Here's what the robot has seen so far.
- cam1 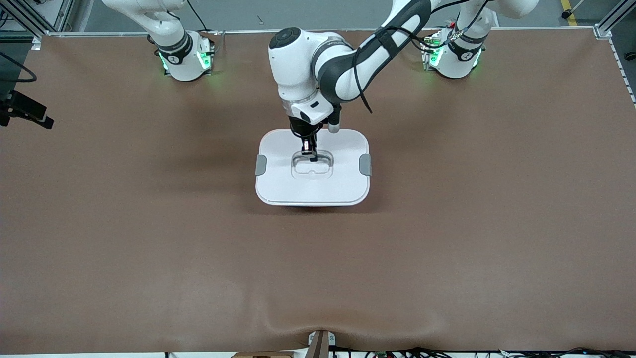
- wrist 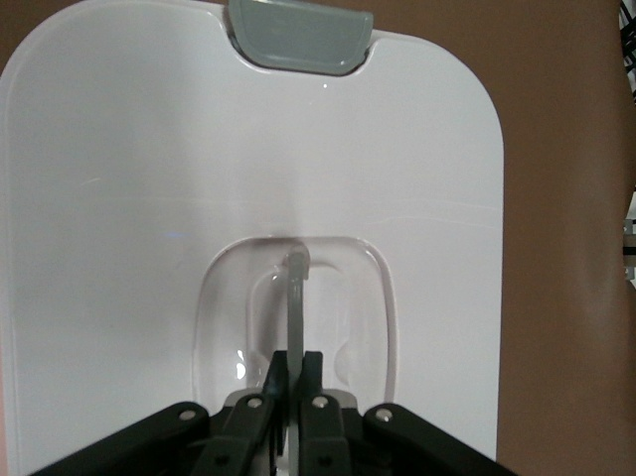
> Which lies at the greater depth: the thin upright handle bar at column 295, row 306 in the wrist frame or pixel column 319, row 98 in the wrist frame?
pixel column 319, row 98 in the wrist frame
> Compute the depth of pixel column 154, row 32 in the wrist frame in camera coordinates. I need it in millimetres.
about 163 mm
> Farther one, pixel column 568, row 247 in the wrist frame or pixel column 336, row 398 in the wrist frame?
pixel column 568, row 247 in the wrist frame
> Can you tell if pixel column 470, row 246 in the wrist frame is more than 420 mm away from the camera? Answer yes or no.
no
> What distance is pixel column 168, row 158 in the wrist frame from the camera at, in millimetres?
about 168 mm
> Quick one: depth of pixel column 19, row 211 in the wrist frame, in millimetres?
about 147 mm
